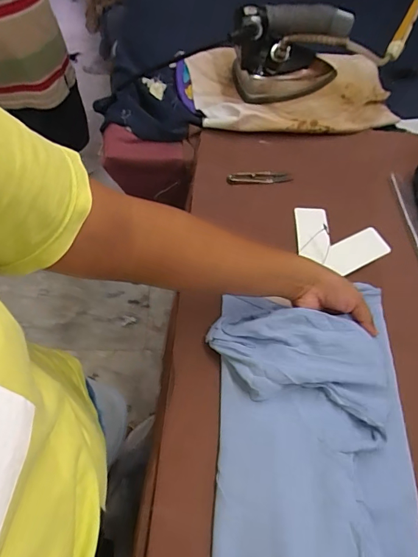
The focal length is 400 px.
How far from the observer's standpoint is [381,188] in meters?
0.611

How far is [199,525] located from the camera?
15.61 inches

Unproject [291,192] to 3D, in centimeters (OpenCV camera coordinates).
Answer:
(13.1, -13.7, 63.2)

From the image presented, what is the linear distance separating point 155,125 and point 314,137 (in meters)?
0.275

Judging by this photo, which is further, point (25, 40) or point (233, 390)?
point (25, 40)

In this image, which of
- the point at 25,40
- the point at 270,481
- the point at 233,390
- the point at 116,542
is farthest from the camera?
the point at 25,40

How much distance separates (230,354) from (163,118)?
0.442 metres

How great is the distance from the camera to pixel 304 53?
0.848 meters

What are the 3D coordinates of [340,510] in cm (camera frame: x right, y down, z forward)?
(12.5, 22.1, 37.8)

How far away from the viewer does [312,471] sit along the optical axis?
1.303 feet

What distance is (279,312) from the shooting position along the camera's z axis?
459 mm

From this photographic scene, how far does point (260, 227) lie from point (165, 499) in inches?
16.01

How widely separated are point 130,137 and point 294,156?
277 mm

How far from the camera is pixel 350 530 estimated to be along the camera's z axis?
370mm

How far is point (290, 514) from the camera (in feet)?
1.263

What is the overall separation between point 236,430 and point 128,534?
0.873 ft

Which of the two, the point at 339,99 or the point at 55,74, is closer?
the point at 339,99

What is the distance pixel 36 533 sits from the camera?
0.257 meters

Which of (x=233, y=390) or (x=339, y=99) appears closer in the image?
(x=233, y=390)

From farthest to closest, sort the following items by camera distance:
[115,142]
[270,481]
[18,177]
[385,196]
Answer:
1. [115,142]
2. [385,196]
3. [270,481]
4. [18,177]

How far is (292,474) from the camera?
400 millimetres

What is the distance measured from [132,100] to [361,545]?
27.87 inches

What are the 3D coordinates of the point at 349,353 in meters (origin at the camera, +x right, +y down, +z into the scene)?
(0.158, 0.084, 0.447)
